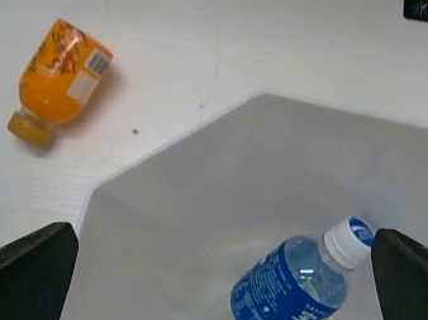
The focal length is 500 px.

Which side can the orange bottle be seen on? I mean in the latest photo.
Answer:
Left.
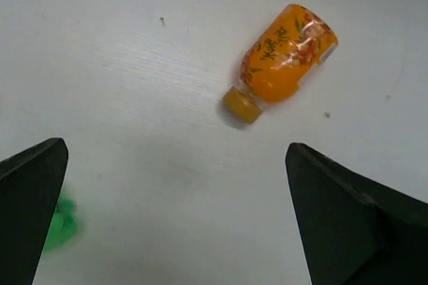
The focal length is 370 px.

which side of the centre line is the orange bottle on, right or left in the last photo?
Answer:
Right.
